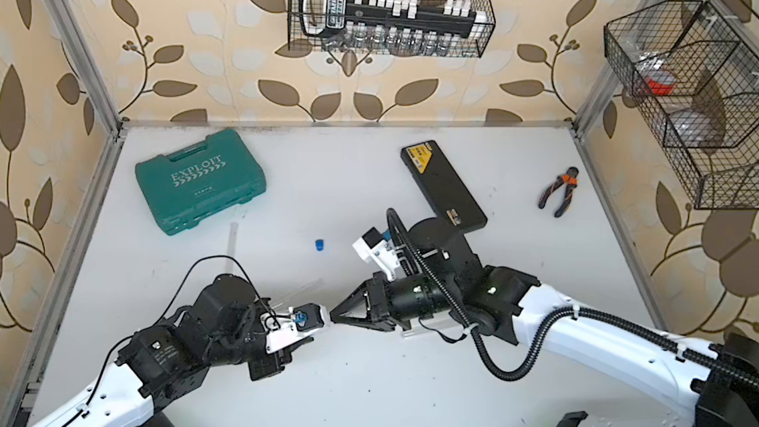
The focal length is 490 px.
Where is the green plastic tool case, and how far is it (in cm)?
(183, 186), 104.8 cm
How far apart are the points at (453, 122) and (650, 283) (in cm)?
55.2
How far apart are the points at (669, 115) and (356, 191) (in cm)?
58.7
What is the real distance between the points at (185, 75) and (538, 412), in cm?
98.1
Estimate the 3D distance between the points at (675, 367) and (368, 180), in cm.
70.8
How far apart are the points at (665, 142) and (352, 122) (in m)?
0.680
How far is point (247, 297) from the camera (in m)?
0.594
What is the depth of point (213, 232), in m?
1.038
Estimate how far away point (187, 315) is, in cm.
59.6
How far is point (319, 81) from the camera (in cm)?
115.9
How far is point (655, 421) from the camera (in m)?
0.540
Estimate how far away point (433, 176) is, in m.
1.107
